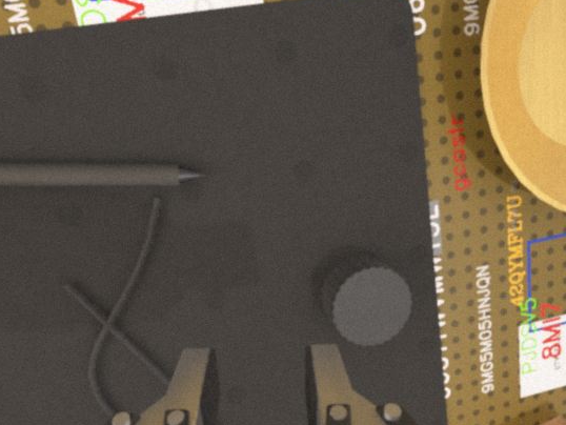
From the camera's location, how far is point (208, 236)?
19.2 cm

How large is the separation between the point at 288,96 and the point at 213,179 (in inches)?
2.05

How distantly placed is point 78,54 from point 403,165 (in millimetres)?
156

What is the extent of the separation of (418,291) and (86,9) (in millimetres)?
205

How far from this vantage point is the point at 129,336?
19.3 cm

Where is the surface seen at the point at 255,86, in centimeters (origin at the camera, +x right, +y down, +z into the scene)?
(-1.3, -5.7, 18.5)

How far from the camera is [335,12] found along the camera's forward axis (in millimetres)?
186

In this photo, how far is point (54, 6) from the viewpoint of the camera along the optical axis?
0.167m

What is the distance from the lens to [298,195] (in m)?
0.197

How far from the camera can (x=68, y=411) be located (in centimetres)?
19.3

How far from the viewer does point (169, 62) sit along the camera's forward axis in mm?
176

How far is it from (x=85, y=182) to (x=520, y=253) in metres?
0.227

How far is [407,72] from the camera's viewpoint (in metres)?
0.196

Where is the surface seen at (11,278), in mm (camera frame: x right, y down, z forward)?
(-121, 29, 179)
